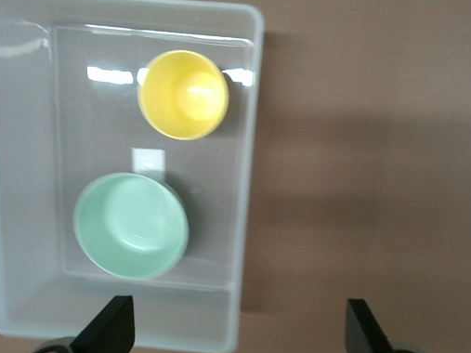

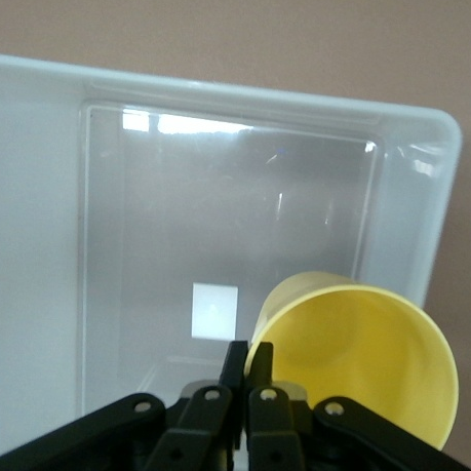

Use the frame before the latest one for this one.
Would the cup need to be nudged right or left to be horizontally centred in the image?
Right.
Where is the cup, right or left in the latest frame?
Right.
